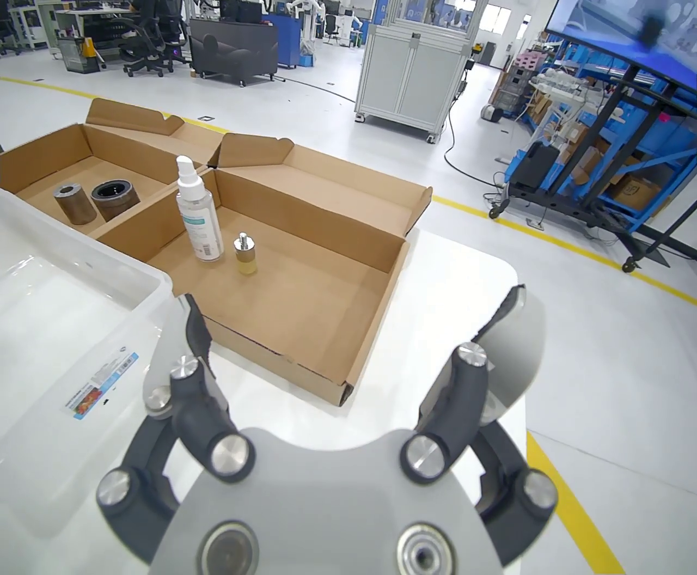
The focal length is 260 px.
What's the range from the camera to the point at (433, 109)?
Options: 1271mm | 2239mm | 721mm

2239mm

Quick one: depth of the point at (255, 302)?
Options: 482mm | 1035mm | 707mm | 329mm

329mm

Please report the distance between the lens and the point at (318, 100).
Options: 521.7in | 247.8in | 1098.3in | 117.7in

117.7in

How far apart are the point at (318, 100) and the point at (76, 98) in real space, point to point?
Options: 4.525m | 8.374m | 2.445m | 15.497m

2.445m

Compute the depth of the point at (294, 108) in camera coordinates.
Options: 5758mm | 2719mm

2719mm

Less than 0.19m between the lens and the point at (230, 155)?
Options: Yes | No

No

